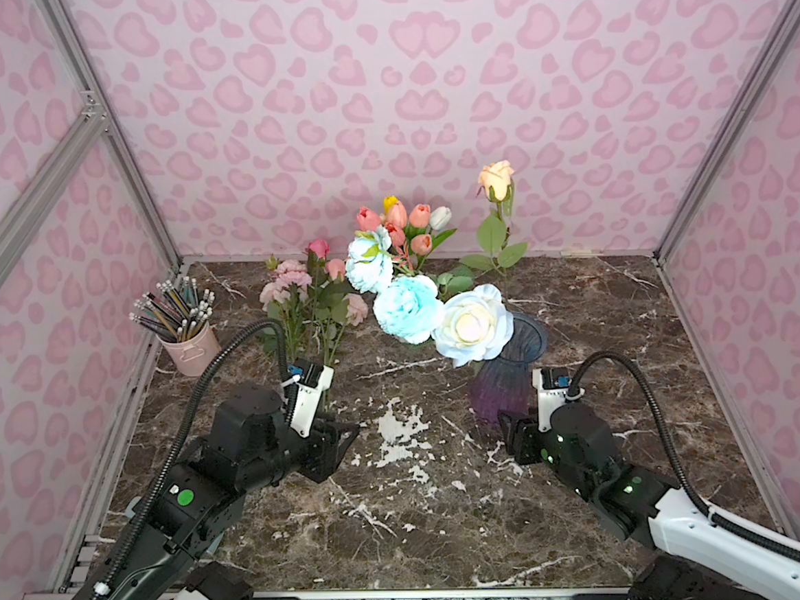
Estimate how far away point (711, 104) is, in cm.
98.1
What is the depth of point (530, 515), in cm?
85.5
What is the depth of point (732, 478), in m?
0.89
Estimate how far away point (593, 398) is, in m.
0.99
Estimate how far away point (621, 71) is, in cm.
94.0
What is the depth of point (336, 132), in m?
1.03
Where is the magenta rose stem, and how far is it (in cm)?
(316, 300), 110.8 cm
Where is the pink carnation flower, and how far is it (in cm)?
(291, 272), 106.7 cm
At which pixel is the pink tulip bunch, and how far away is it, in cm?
(415, 235), 83.1 cm
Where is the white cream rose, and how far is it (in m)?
(472, 327), 0.553 m
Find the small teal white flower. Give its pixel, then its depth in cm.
(369, 261), 52.3 cm
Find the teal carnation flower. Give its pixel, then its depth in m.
(409, 305), 0.554 m
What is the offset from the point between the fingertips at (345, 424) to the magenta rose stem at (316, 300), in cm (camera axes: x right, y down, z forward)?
-9.6, -17.7, 37.4
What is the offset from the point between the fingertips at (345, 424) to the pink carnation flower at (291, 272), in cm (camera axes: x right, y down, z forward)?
-14.3, -23.4, 33.3
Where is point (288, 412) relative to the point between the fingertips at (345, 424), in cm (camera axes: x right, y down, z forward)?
-7.2, -2.8, -4.7
